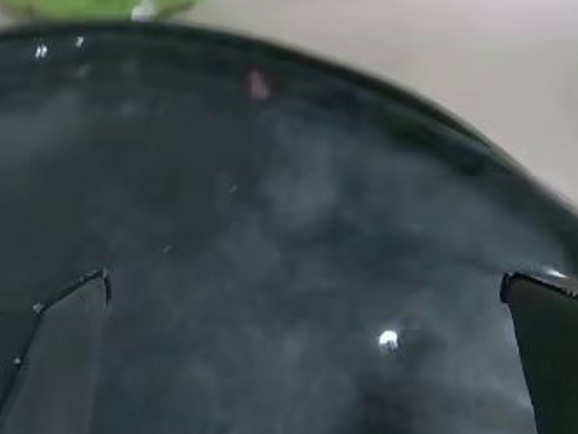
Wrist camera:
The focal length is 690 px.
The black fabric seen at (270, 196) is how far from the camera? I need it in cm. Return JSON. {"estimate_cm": 15.0}
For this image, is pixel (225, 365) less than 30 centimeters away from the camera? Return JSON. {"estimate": true}
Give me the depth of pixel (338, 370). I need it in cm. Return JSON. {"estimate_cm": 12.5}
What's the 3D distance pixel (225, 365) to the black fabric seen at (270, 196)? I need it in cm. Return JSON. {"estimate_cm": 4.2}
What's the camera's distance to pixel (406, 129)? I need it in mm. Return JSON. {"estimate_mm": 168}
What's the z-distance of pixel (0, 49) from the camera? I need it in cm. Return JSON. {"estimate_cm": 16.1}
